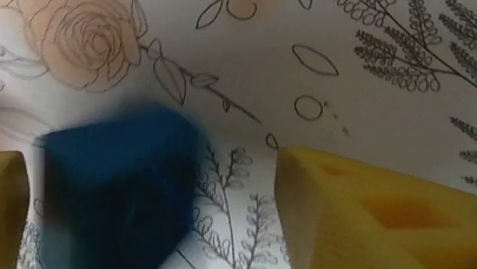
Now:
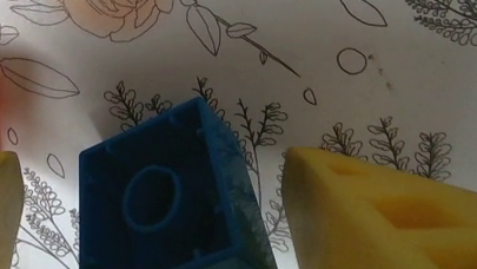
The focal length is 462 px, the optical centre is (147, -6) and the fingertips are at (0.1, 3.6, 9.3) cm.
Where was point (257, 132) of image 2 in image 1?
[225, 176]
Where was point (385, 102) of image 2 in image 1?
[343, 146]
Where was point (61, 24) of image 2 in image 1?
[42, 77]
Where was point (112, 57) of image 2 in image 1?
[88, 106]
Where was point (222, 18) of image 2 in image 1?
[186, 69]
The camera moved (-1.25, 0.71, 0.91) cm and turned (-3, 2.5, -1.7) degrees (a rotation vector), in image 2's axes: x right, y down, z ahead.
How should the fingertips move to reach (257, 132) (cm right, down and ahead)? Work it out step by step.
Match in image 1: (225, 176)
Lens distortion: small
With the camera's turn undone = (225, 176) rotated by (3, -2.5, 1.7) degrees = (198, 149)
Parallax in x = 198 - 257 = -59 px
Pixels from centre = 198 - 147 = 51 px
Depth = (focal length · move right - pixels from centre · move ahead) / parallax = (462 · (-1.25) - 51 · 0.91) / (-59) = (-577.5 - 46.41) / (-59) = -623.91 / (-59) = 10.6 cm
Right of the camera = (x - centre x) · depth / focal length = (257 - 147) · 10.6 / 462 = 2.5 cm
Down from the camera = (y - centre y) · depth / focal length = (132 - (-6)) · 10.6 / 462 = 3.2 cm
From the fingertips = (right, down, depth) - fingertips = (2.5, 3.2, 10.6) - (0.1, 3.6, 9.3) = (2.4, -0.4, 1.3) cm
Between the fingers? maybe
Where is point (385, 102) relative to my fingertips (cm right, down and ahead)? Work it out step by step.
Match in image 1: (343, 146)
Lens distortion: small
With the camera's turn undone = (343, 146) rotated by (3, -2.5, 1.7) degrees = (313, 123)
Parallax in x = 313 - 385 = -72 px
Pixels from centre = 313 - 147 = 166 px
Depth = (focal length · move right - pixels from centre · move ahead) / parallax = (462 · (-1.25) - 166 · 0.91) / (-72) = (-577.5 - 151.06) / (-72) = -728.56 / (-72) = 10.1 cm
Right of the camera = (x - centre x) · depth / focal length = (385 - 147) · 10.1 / 462 = 5.2 cm
Down from the camera = (y - centre y) · depth / focal length = (102 - (-6)) · 10.1 / 462 = 2.4 cm
From the fingertips = (right, down, depth) - fingertips = (5.2, 2.4, 10.1) - (0.1, 3.6, 9.3) = (5.1, -1.2, 0.8) cm
Between the fingers? no
